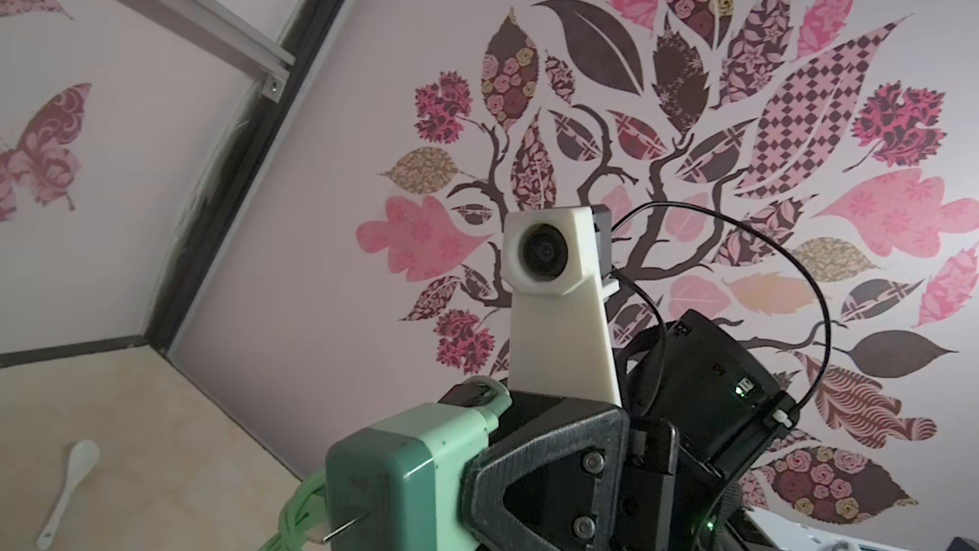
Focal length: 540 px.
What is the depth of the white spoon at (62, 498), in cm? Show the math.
Actual size ≈ 11.7 cm
Endpoints: (38, 548), (91, 441)
Size in the image = √((91 - 38)² + (548 - 441)²) = 119 px
Distance from the camera = focal length × actual size / size in the image = 540 × 11.7 / 119 = 53.1 cm
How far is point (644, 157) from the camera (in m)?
0.649
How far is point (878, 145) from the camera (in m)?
0.583
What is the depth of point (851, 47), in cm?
58.0
